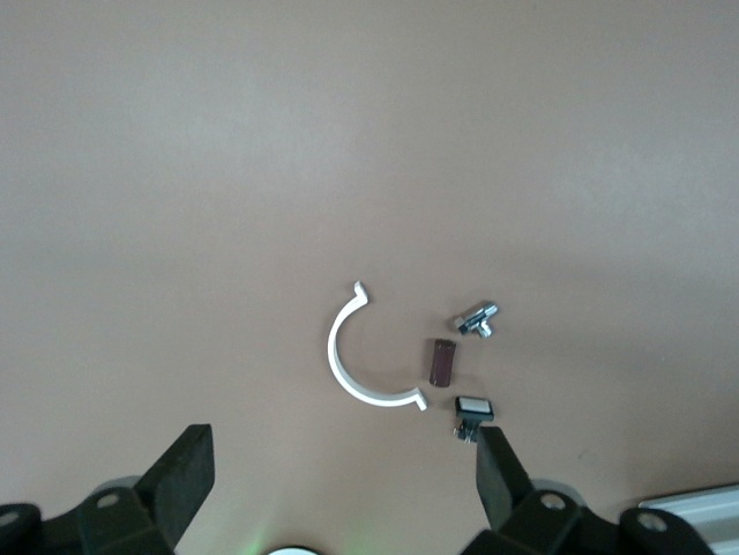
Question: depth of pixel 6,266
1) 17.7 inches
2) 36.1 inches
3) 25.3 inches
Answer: 3

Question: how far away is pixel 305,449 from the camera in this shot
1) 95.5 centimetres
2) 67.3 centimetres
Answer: 2

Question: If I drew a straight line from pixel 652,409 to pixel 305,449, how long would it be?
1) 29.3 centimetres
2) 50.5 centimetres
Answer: 2

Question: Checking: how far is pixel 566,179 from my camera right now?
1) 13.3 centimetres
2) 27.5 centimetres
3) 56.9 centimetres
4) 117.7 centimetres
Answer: 3

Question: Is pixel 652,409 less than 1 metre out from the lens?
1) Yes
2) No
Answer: 1

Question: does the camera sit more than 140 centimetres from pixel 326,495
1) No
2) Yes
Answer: 1

